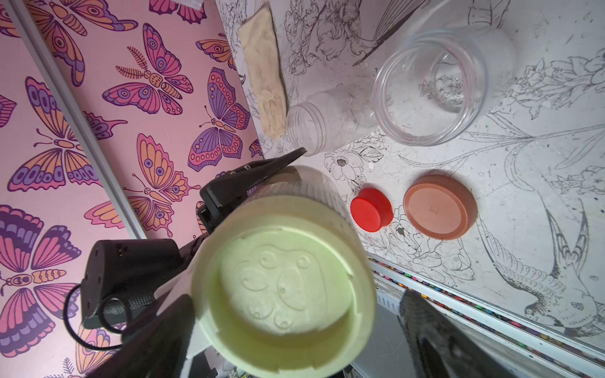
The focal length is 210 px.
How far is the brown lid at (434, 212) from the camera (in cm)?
27.3
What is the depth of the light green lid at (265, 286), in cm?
8.2
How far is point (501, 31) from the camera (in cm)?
19.1
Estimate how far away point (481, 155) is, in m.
0.24
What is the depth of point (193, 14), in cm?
60.1
